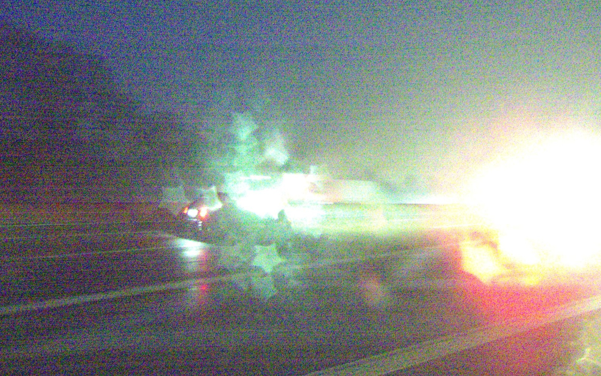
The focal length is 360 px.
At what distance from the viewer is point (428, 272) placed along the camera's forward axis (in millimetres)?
7152

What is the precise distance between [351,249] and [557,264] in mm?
4743

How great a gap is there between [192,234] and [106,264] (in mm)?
4481

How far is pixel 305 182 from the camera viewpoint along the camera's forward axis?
135ft

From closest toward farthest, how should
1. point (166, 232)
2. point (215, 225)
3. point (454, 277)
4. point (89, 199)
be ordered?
1. point (454, 277)
2. point (166, 232)
3. point (215, 225)
4. point (89, 199)

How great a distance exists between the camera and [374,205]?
29293mm

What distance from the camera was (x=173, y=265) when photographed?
7160 mm

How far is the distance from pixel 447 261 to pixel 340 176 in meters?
37.7

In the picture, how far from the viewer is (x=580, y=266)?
27.1 ft

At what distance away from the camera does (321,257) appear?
8.36 metres

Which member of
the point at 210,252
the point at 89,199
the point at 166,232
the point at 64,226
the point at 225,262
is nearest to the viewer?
the point at 225,262

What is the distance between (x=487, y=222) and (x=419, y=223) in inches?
132

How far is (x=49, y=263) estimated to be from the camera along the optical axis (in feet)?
22.7

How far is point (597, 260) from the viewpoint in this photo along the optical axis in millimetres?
9164

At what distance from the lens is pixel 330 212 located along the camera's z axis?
25.2 meters

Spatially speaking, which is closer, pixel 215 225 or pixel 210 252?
pixel 210 252

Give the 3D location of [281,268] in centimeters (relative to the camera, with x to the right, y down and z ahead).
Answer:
(-38, 154, 718)

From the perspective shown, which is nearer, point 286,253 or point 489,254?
point 286,253

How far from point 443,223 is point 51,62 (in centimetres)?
1980

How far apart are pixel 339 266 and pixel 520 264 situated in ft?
14.2

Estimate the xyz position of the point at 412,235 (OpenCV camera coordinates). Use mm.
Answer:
(4289, 1739, 13983)

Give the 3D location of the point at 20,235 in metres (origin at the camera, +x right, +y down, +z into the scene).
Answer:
(-8.12, 1.31, 10.37)

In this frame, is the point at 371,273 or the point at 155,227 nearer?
the point at 371,273
